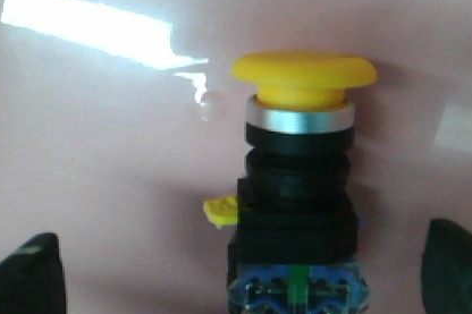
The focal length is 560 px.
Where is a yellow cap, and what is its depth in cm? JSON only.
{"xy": [295, 79], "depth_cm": 13.4}
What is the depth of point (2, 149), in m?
0.170
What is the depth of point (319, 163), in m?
0.144
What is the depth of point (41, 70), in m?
0.168
